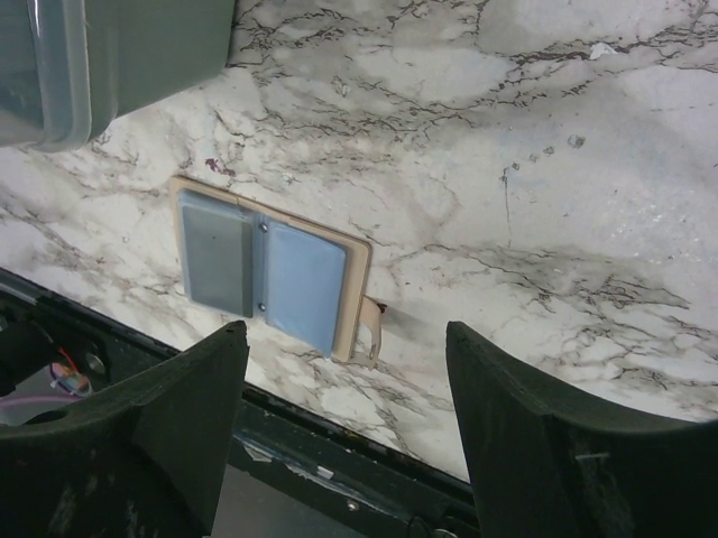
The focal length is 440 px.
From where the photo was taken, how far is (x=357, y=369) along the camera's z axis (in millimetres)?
341

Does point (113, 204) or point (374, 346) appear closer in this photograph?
point (374, 346)

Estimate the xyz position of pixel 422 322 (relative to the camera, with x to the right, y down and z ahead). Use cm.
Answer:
(3.9, 3.3, 29.1)

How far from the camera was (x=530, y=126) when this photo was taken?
0.678 feet

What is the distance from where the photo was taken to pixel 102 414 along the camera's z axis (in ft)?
0.240

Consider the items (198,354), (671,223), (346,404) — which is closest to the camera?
(198,354)

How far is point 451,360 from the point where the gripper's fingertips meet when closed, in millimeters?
36

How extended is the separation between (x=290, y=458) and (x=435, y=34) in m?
0.405

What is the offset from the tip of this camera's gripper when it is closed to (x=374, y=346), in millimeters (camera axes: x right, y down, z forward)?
(14, 35, 171)

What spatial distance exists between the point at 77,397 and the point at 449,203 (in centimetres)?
59.6

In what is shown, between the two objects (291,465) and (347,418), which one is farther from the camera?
(291,465)

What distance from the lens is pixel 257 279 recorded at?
32.2 centimetres

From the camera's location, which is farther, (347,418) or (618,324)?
(347,418)

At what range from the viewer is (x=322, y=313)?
12.15 inches

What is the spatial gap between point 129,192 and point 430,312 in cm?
25.7

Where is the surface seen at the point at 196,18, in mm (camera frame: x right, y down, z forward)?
(-81, -124, 213)

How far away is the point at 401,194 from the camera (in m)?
0.252

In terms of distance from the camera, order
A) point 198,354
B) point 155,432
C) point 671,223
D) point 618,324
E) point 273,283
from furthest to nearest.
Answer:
point 273,283, point 618,324, point 671,223, point 198,354, point 155,432

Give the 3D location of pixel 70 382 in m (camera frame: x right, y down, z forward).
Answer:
(-0.395, 0.149, 0.587)

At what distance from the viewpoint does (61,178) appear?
15.01 inches

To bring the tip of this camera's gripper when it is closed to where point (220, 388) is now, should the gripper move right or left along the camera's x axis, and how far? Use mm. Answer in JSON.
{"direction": "left", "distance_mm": 33}

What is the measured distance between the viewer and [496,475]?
0.304ft

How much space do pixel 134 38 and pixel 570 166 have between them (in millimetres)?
201

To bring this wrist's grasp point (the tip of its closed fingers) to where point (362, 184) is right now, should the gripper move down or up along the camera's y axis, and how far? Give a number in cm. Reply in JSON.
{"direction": "up", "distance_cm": 7.1}

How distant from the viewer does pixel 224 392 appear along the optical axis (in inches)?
4.81

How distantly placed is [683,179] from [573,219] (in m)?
0.047

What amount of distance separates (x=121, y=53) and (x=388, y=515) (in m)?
0.418
